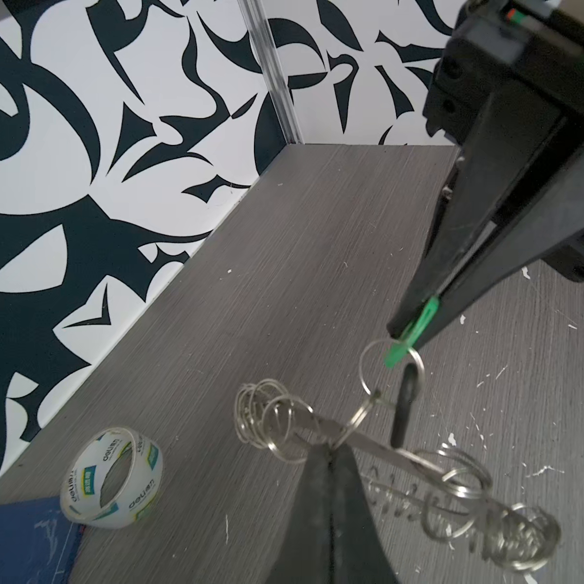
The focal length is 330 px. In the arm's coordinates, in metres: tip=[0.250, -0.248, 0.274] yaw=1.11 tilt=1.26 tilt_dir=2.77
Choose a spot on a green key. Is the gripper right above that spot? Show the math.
Green key: at (419, 322)
Where the gripper would land: (411, 568)
Gap right in the image ~ 0.035 m
Gap up in the image ~ 0.034 m
Image right, in the arm's axes = (cos(yaw), sin(yaw)) = (cos(1.11), sin(1.11)) = (0.445, 0.896)
Image up, in the arm's axes = (-sin(yaw), cos(yaw)) = (-0.896, 0.445)
Move = gap right * image right + gap up * image up = 0.035 * (0.445, 0.896) + 0.034 * (-0.896, 0.445) = (-0.015, 0.046) m
New position = tip + move = (0.250, -0.248) + (-0.015, 0.046) = (0.235, -0.202) m
Distance to move = sqrt((-0.015)**2 + 0.046**2) = 0.048 m
Lined up (within 0.02 m)? 0.048 >= 0.02, so no
